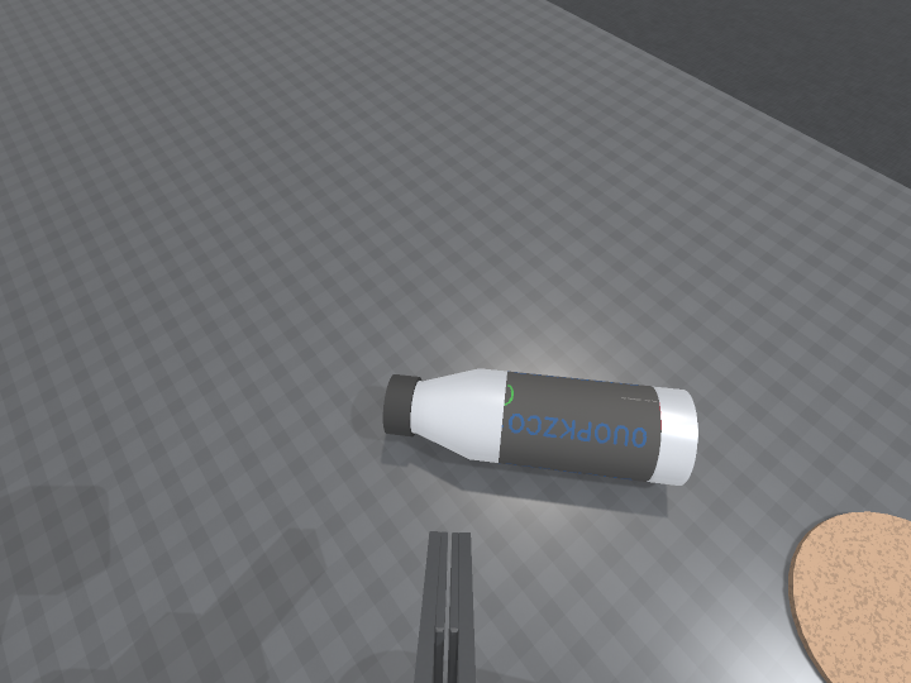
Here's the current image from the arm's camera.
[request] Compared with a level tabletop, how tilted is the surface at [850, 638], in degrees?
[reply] 0
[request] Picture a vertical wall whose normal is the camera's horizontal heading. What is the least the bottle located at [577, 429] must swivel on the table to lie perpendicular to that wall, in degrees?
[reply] 77
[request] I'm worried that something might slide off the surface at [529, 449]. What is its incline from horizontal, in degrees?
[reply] 59
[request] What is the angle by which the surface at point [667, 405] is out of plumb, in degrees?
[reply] 75
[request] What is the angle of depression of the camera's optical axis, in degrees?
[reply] 59
